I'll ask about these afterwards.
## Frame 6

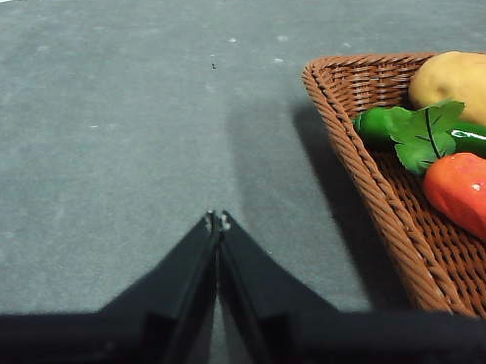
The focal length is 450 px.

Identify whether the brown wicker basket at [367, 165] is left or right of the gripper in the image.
Measured against the claw, the brown wicker basket at [367, 165] lies right.
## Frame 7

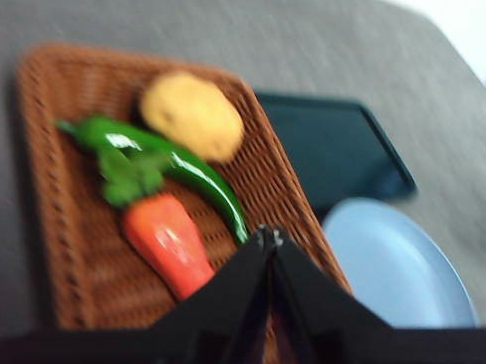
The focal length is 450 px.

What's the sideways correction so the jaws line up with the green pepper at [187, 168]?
Taken left-right from the claw, the green pepper at [187, 168] is located 0.063 metres left.
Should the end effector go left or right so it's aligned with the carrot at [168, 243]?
To grasp the carrot at [168, 243], the jaws have to slide left.
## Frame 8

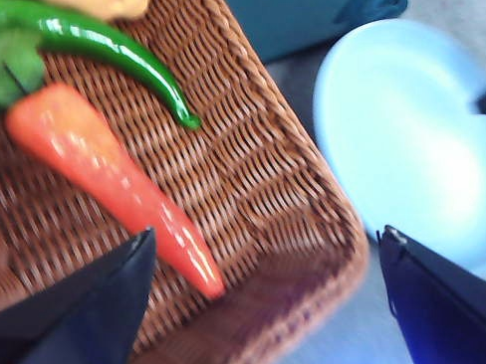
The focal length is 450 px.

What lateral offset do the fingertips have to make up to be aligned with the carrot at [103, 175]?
The lateral move that lines the hand up with the carrot at [103, 175] is 0.085 metres left.
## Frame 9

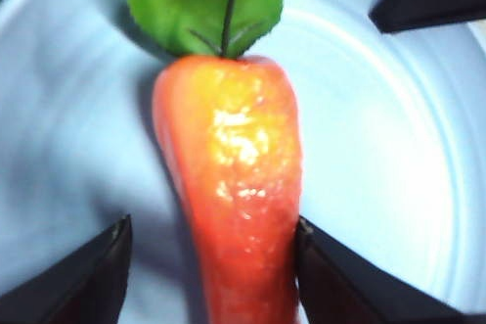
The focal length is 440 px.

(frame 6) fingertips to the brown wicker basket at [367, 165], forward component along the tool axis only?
The remaining forward travel before the fingers are even with the brown wicker basket at [367, 165] is 0.113 metres.
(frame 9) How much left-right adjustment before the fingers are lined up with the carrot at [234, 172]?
Relative to the jaws, the side-to-side position of the carrot at [234, 172] is 0.006 metres right.
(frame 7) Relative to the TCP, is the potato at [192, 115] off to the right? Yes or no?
No.
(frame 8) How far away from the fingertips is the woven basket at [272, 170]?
The woven basket at [272, 170] is located 0.146 metres from the end effector's fingertips.
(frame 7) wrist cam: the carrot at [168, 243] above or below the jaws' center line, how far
In the gripper's frame, the carrot at [168, 243] sits relative to its pointing line, up or down, at 0.087 metres down.
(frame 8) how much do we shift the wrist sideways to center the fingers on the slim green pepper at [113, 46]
In the left-right direction, the slim green pepper at [113, 46] is displaced from the claw by 0.092 metres left.
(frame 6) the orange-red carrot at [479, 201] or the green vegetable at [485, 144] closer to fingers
Given the orange-red carrot at [479, 201] and the green vegetable at [485, 144], the closer one to the gripper is the orange-red carrot.
